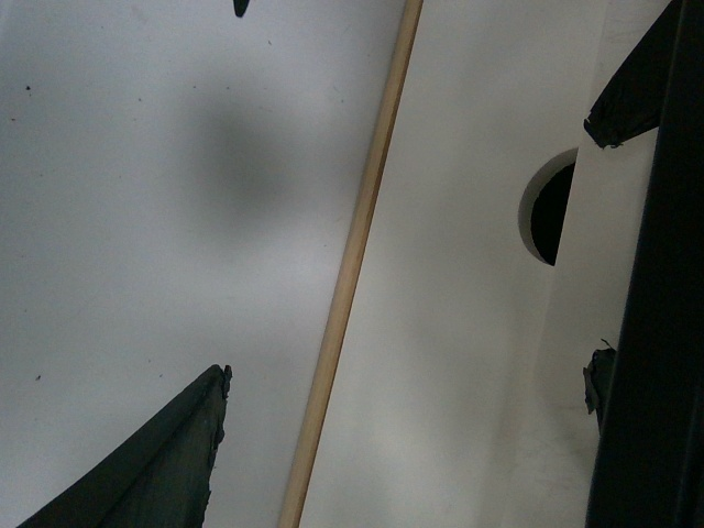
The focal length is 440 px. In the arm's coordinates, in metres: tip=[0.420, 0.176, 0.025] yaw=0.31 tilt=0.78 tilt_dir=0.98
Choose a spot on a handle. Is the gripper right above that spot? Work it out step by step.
Handle: at (660, 276)
Where the gripper would land: (205, 301)
Offset right in the picture ≈ 0.002 m
Offset up in the picture ≈ 0.026 m
Picture right, in the arm's axes = (cos(yaw), sin(yaw)) = (cos(0.31), sin(0.31)) = (0.952, 0.305)
Picture up, in the arm's axes = (-sin(yaw), cos(yaw)) = (-0.305, 0.952)
Move = offset right × picture right + offset up × picture up = 0.002 × (0.952, 0.305) + 0.026 × (-0.305, 0.952) = (-0.006, 0.025) m
New position = tip + move = (0.420, 0.176) + (-0.006, 0.025) = (0.414, 0.201) m
Distance to move = √((-0.006)² + 0.025²) = 0.026 m
Lined up (within 0.02 m)? 0.026 ≥ 0.02, so no
